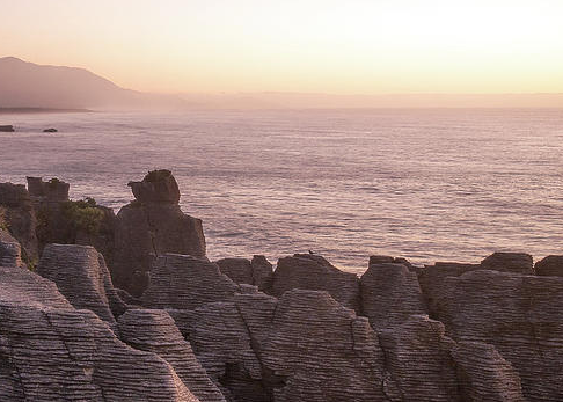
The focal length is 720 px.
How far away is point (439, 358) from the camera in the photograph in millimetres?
16843

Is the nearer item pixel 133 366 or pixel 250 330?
pixel 133 366

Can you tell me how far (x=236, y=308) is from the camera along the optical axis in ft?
58.3

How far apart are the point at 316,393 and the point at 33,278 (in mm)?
6996

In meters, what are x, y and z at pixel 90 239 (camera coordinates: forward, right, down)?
(39.80, -10.80, 2.16)

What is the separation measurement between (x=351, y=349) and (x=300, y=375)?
4.35 ft

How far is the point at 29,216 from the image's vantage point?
40269 mm

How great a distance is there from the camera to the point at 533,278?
2015 centimetres

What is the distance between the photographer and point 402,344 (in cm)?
1690

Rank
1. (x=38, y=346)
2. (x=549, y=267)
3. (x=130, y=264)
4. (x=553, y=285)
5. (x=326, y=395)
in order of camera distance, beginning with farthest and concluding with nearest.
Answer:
(x=130, y=264) > (x=549, y=267) > (x=553, y=285) > (x=326, y=395) > (x=38, y=346)

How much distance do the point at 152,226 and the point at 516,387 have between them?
27068 mm

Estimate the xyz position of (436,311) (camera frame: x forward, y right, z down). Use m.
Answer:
(21.14, 4.38, 3.17)

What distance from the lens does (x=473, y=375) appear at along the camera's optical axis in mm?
16485

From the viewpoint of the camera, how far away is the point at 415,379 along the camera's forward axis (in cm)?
1657

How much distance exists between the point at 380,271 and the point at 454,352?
578 centimetres

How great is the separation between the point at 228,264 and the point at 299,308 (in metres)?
10.7

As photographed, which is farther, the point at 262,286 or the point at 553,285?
the point at 262,286

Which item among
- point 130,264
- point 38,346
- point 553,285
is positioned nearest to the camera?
point 38,346

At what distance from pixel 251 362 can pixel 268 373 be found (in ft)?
1.56

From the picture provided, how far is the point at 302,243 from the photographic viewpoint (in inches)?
3082

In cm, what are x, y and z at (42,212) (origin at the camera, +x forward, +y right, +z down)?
(4412, -1512, 71)

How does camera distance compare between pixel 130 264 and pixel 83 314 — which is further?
pixel 130 264

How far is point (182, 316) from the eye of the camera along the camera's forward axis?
59.3ft
